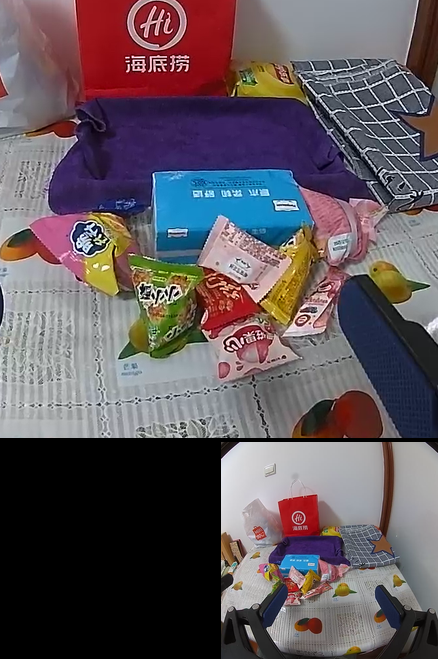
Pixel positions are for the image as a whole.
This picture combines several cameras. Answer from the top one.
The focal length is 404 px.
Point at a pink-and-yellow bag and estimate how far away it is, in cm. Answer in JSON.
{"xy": [90, 242], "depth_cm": 34.6}
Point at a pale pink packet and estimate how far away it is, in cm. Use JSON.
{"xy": [243, 262], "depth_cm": 34.9}
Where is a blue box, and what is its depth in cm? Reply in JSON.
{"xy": [227, 209], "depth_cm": 38.0}
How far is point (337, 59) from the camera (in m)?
0.682
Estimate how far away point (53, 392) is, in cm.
27.8
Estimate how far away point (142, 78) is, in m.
0.596
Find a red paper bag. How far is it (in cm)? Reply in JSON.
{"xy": [155, 16], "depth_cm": 54.0}
